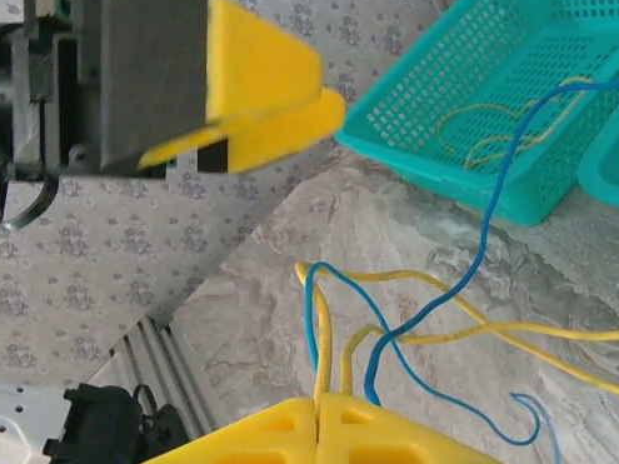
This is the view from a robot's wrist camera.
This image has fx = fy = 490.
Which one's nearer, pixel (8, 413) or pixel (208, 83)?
Of pixel (8, 413) and pixel (208, 83), nearest the camera position is pixel (208, 83).
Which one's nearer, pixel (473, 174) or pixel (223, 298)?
Of pixel (473, 174) and pixel (223, 298), nearest the camera position is pixel (473, 174).
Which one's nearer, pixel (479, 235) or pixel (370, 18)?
Of pixel (479, 235) and pixel (370, 18), nearest the camera position is pixel (479, 235).
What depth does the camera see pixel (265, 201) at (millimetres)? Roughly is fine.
Pixel (265, 201) lies at roughly 803 millimetres from the camera.
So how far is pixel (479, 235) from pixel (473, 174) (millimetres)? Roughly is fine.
The direct distance between pixel (479, 235) and pixel (473, 174) works out to 114 millimetres.
